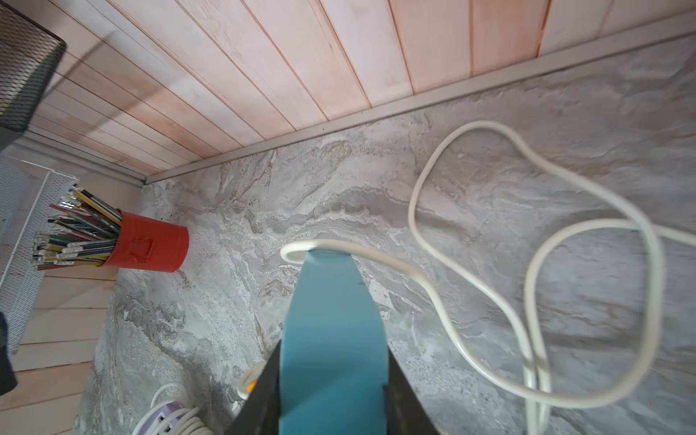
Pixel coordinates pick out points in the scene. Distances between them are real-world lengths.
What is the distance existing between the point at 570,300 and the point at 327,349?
0.24 metres

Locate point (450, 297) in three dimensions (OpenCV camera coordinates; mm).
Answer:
(117, 77, 242)

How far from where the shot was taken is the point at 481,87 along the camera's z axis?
0.936 ft

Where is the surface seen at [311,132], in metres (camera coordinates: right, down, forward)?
(-0.039, -0.131, 0.414)

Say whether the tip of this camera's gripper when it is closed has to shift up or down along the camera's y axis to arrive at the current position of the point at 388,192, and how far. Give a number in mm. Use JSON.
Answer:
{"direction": "up", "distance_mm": 77}

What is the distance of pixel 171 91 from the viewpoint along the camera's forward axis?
1.310ft

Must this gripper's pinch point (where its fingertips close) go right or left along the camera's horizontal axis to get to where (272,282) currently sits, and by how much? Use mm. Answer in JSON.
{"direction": "left", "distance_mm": 93}

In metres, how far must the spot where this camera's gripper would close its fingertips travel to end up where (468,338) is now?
0.19

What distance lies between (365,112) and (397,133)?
79 millimetres

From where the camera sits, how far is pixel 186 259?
48.4 centimetres

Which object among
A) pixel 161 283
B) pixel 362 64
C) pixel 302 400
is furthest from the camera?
pixel 161 283

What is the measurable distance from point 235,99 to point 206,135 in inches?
5.43

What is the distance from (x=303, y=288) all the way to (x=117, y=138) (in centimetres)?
66.9

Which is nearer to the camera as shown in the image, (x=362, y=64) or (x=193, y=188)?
(x=362, y=64)

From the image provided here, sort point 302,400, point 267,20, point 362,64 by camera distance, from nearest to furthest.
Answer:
point 302,400 < point 267,20 < point 362,64

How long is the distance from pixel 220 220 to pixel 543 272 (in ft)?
1.55

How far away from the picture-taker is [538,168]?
23.2 centimetres

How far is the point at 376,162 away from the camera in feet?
1.06

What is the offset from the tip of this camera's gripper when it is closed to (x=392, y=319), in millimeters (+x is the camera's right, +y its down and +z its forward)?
(63, 56, 169)

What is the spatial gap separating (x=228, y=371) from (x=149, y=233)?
26.5 cm

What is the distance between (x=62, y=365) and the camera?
56.4 cm

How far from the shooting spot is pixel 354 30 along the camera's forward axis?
281mm

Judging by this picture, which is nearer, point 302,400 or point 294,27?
point 302,400

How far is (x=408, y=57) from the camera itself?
0.30 m

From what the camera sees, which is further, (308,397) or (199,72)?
(199,72)

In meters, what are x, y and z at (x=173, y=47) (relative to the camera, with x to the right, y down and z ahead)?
(-0.216, -0.210, 0.327)

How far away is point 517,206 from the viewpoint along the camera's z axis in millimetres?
233
